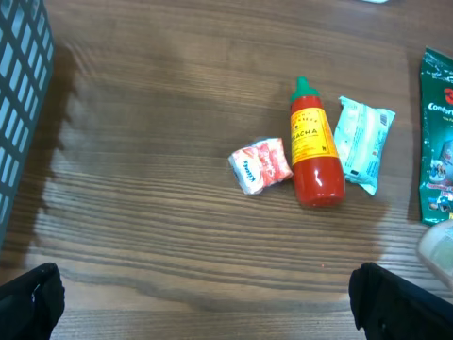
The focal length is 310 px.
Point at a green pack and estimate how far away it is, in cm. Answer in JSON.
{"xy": [452, 136], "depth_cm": 46.5}
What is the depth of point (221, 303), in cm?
35.8
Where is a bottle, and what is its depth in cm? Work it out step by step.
Position in the image: (316, 161)
Edges: (291, 145), (332, 138)
Size in the image = sqrt((332 - 291)^2 + (145 - 138)^2) = 42 px
Actual size: about 5.0 cm
Depth = focal length * actual size / size in the image = 310 * 5.0 / 42 = 36.9 cm
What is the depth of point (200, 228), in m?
0.374
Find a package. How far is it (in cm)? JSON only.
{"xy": [364, 122], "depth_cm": 41.6}
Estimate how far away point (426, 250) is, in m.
0.329
